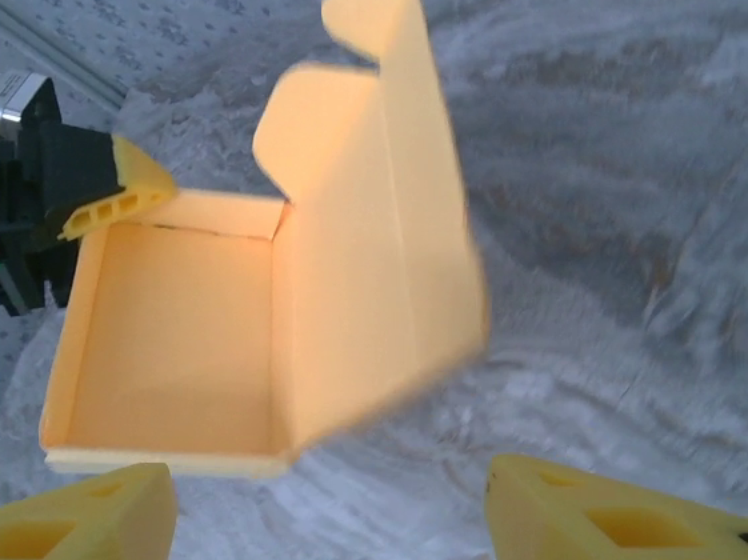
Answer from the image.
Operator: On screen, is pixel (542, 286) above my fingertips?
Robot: yes
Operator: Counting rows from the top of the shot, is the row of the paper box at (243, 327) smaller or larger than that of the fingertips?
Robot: smaller
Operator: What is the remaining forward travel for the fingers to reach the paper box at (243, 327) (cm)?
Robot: 17.7 centimeters
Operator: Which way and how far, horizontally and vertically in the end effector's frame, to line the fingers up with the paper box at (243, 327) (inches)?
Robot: 1.7 inches to the left and 2.7 inches down
